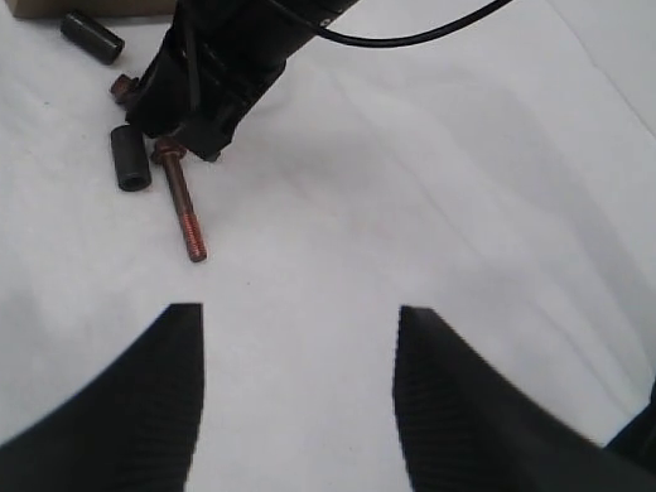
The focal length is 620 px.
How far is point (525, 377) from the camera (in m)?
0.409
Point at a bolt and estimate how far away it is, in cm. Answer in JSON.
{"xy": [168, 154], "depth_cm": 35.5}
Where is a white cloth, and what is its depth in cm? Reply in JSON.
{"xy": [493, 174], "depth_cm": 52.2}
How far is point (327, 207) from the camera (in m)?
0.408
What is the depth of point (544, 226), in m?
0.515
